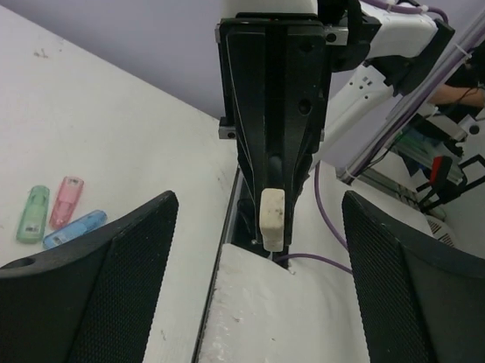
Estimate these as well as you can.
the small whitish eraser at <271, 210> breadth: 1.2 cm
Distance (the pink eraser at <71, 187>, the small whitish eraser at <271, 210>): 41.1 cm
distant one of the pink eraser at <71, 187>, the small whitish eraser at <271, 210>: the pink eraser
